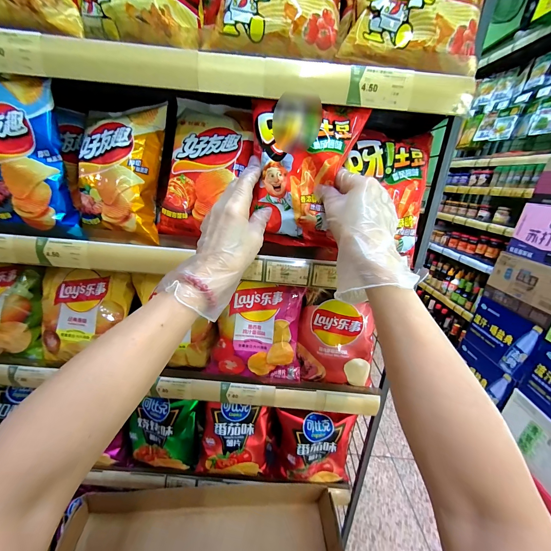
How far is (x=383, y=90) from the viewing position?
298 mm

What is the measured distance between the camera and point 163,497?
0.427 meters

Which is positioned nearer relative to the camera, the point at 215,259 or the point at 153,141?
the point at 215,259

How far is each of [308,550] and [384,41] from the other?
72.9 centimetres

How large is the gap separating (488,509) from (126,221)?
45.6 centimetres

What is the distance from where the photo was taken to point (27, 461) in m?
0.162

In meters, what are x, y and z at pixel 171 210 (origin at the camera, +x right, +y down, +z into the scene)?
(-0.145, -0.090, 0.362)

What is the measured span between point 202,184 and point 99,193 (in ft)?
0.457

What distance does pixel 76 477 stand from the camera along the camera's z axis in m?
0.190

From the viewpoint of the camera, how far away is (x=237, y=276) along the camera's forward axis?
0.915 ft

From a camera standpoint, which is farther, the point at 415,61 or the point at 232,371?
the point at 232,371

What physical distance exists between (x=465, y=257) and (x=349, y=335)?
146.0 cm

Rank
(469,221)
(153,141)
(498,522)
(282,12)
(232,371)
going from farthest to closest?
1. (469,221)
2. (232,371)
3. (153,141)
4. (282,12)
5. (498,522)

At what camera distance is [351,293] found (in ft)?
0.924

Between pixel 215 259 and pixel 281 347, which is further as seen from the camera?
pixel 281 347

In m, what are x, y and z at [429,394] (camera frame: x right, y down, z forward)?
(0.122, 0.095, 0.208)

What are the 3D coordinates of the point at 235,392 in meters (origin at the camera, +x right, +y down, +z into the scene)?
(-0.069, 0.198, 0.438)

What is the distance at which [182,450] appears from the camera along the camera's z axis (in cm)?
50.6

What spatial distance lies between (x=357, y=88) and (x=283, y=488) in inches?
24.64

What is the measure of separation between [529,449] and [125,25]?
5.273ft

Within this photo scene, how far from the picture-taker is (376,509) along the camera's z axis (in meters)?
0.896

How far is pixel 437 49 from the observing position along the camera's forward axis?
29.2 cm

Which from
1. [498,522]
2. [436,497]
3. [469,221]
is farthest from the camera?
[469,221]
